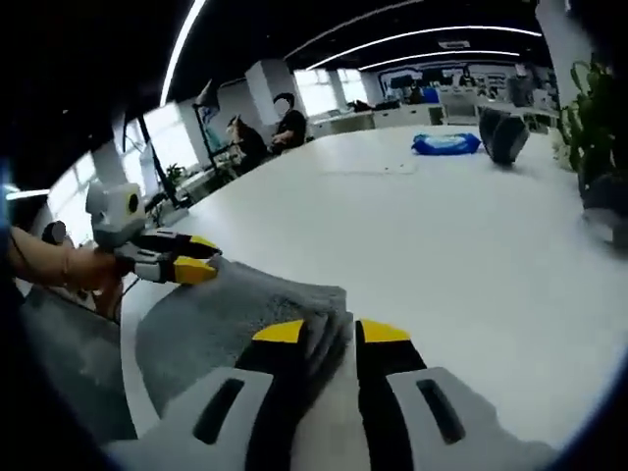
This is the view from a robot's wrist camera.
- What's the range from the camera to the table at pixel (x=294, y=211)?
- 0.364m
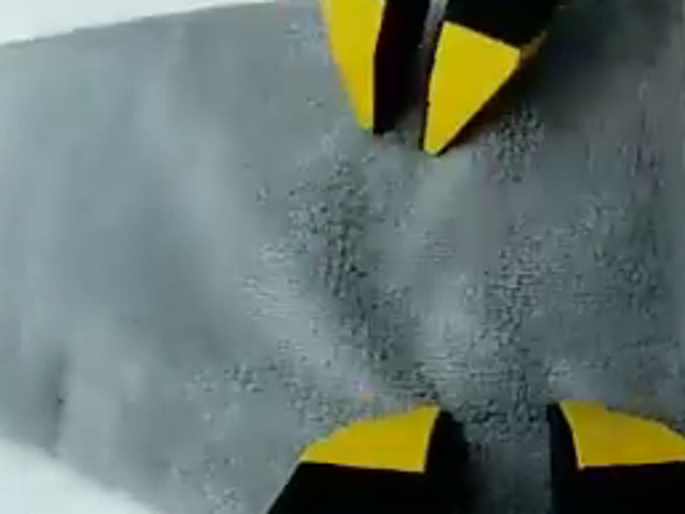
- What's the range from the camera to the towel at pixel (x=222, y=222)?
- 0.174m
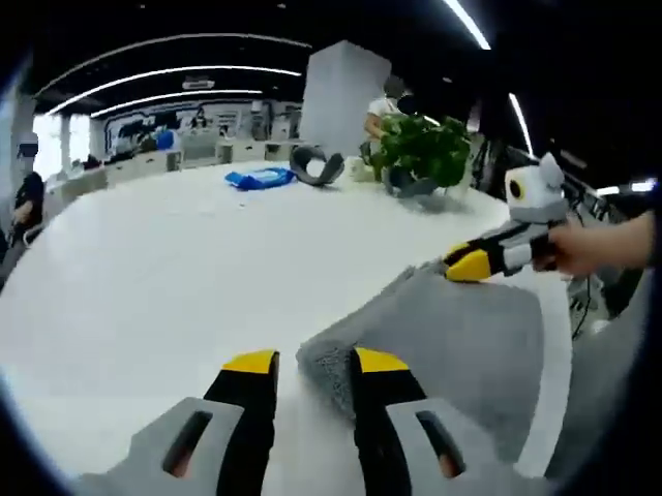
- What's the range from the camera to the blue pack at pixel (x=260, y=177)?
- 0.546m
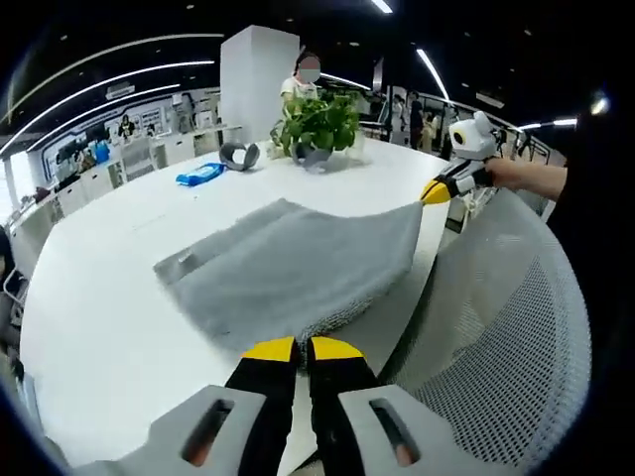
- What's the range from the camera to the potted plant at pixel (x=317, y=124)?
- 0.713m
